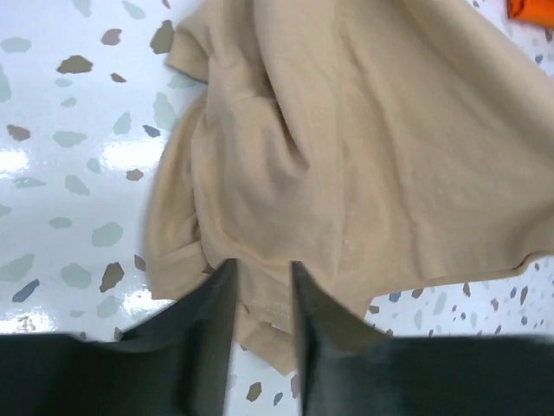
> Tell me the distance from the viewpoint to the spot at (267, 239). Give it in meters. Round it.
Looks like 0.22m.
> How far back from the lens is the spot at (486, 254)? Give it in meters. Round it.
0.26m.
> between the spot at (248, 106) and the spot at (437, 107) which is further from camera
The spot at (437, 107) is deeper.
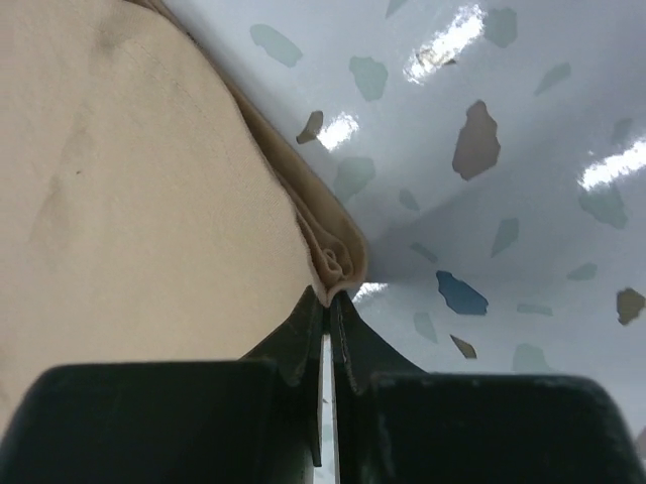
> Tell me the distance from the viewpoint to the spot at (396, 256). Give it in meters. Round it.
Looks like 0.14m.
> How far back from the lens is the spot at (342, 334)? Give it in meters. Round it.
0.10m.
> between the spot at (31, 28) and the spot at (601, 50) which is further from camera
The spot at (31, 28) is deeper.
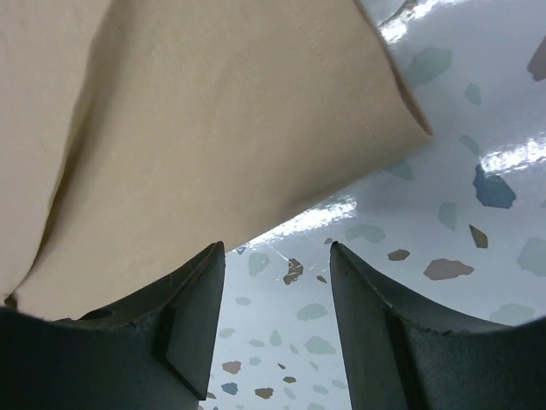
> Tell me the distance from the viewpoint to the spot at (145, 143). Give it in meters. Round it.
Looks like 0.20m.
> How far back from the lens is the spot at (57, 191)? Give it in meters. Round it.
0.26m.
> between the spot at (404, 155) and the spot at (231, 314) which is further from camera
The spot at (231, 314) is deeper.
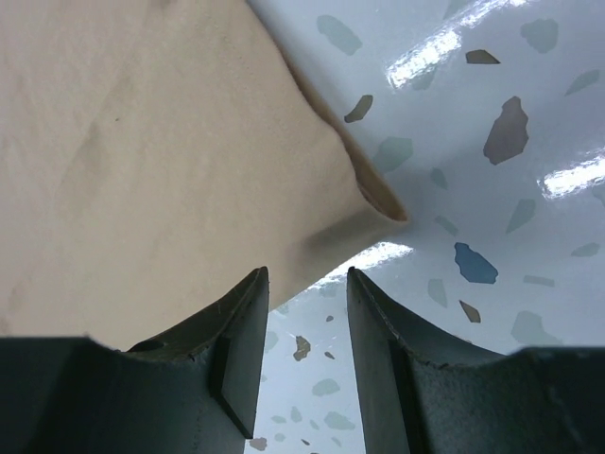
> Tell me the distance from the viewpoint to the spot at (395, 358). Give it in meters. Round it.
Looks like 0.07m.
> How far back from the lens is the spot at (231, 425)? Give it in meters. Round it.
0.08m.
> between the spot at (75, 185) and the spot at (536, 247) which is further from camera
The spot at (75, 185) is deeper.
